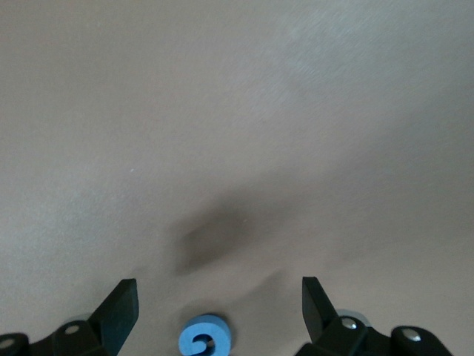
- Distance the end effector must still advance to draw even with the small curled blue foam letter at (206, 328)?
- 0.006 m forward.
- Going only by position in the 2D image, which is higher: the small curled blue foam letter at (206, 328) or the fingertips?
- The fingertips.
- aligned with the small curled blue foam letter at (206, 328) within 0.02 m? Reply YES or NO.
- NO
